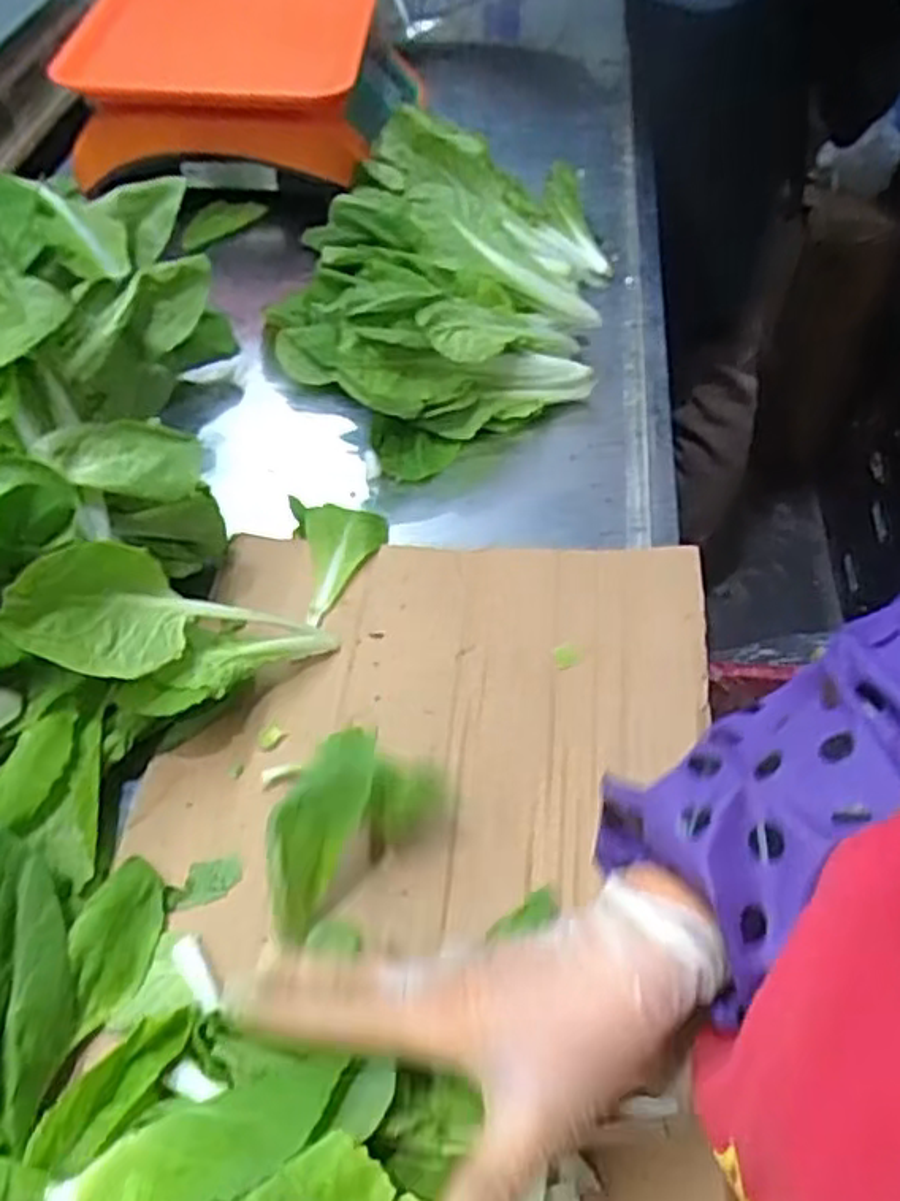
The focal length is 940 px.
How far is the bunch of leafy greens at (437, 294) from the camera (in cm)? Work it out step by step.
Edges: (575, 170), (373, 448)
Actual size: about 25.4 cm
Apparent size = sqrt((575 - 373)^2 + (448 - 170)^2) = 344 px
Depth = focal length * actual size / apparent size = 940 * 25.4 / 344 = 69.4 cm
